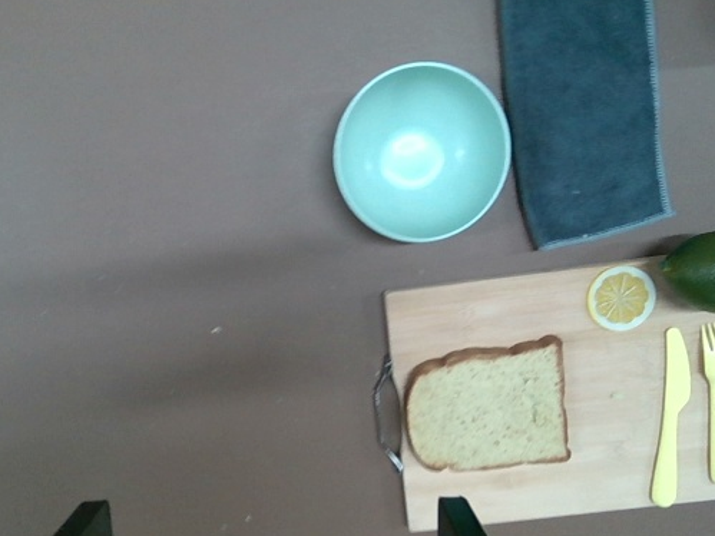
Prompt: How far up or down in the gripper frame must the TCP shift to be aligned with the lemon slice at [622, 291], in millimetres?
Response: 34 mm up

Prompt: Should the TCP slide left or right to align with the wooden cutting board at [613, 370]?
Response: right

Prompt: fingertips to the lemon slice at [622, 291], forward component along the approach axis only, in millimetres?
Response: 321 mm

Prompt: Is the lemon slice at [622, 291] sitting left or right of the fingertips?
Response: right

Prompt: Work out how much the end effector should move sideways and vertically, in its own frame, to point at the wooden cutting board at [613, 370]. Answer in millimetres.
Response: 287 mm right, 39 mm down

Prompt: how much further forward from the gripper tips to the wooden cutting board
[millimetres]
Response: 331 mm

